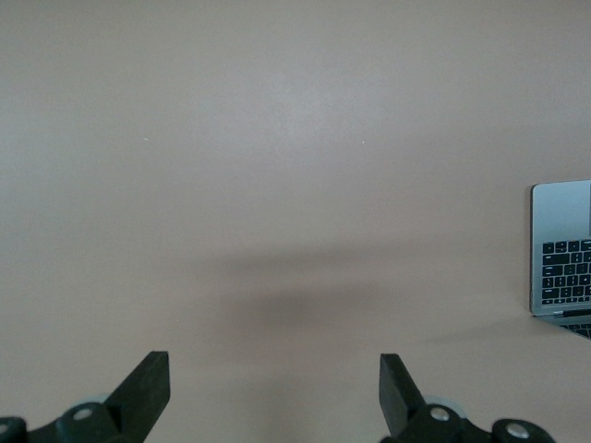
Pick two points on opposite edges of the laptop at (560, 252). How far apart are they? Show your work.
Actual span ≈ 22.9 cm
Edge pixels: (560, 183), (560, 326)
Apparent span = 326 − 183 = 143 px
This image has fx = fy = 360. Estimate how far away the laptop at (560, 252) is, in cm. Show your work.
Distance from the camera = focal length × actual span / apparent span = 360 × 22.9 / 143 = 57.7 cm
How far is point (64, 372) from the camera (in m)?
0.606
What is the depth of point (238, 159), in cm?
54.7
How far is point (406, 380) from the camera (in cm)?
12.5
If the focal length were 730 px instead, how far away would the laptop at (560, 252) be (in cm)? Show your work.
Distance from the camera = focal length × actual span / apparent span = 730 × 22.9 / 143 = 116.9 cm
